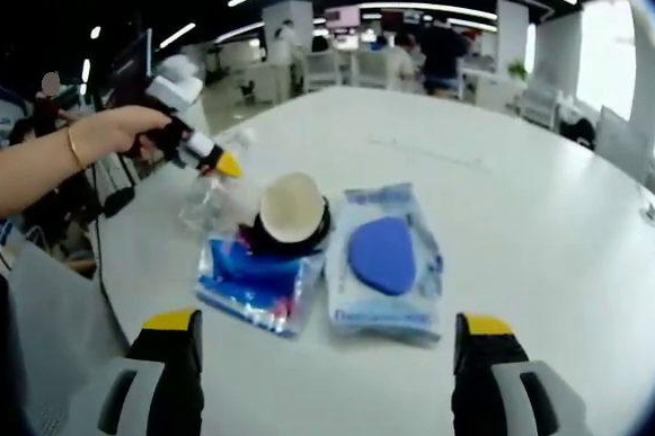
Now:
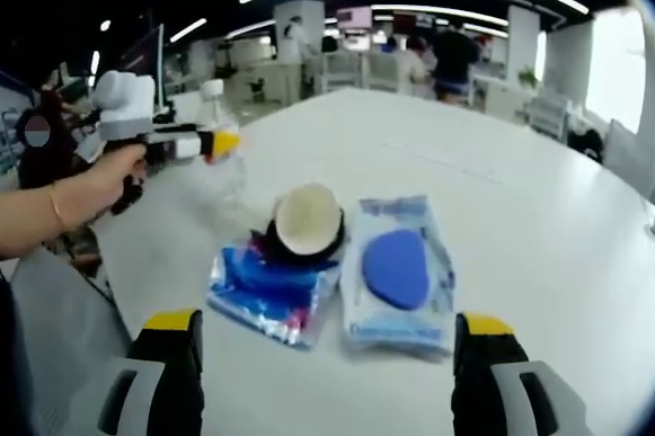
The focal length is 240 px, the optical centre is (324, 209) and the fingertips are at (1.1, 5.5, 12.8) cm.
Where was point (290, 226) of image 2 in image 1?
[274, 215]
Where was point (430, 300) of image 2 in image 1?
[417, 284]
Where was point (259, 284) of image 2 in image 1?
[246, 274]
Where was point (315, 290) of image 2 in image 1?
[298, 276]
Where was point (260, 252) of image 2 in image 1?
[248, 244]
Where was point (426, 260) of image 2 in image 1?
[413, 246]
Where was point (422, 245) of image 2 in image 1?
[408, 231]
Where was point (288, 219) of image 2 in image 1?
[272, 208]
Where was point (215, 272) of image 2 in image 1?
[203, 263]
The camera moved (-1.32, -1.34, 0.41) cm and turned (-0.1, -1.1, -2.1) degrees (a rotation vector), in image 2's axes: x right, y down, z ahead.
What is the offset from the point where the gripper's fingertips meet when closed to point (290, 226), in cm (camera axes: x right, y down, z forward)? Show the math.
In image 1: (274, 215)
Lens distortion: too large to triangulate
Depth by eye: about 25.0 cm
Right of the camera = (x - centre x) * depth / focal length = (290 - 324) * 25.0 / 240 = -3.5 cm
Down from the camera = (y - centre y) * depth / focal length = (226 - 209) * 25.0 / 240 = 1.8 cm
From the fingertips = (right, down, depth) - fingertips = (-3.5, 1.8, 25.0) - (1.1, 5.5, 12.8) = (-4.6, -3.7, 12.2) cm
Would closing now pinch that exact spot? no
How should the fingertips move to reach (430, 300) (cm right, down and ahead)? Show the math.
In image 1: (417, 284)
Lens distortion: too large to triangulate
Depth by eye: about 22.0 cm
Right of the camera: about 11.0 cm
Down from the camera: about 9.4 cm
From the fingertips = (right, down, depth) - fingertips = (11.0, 9.4, 22.0) - (1.1, 5.5, 12.8) = (9.9, 3.9, 9.2) cm
Would closing now pinch that exact spot? no
